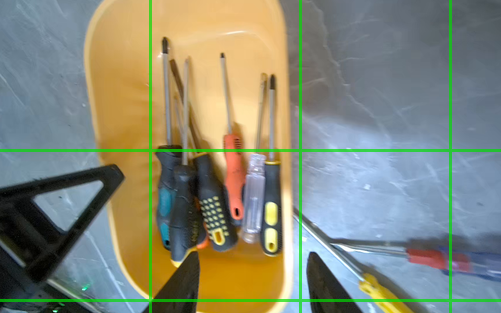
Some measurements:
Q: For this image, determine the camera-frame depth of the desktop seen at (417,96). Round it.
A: About 0.16m.
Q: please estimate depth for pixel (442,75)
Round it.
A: About 0.15m.
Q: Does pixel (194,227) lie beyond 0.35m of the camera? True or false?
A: False.
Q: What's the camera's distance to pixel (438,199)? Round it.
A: About 0.17m.
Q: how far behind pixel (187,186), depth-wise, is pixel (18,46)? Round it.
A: About 0.07m.
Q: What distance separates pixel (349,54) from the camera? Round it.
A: About 0.16m.
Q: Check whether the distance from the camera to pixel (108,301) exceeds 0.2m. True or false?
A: True.
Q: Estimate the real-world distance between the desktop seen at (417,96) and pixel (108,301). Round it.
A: About 0.45m.
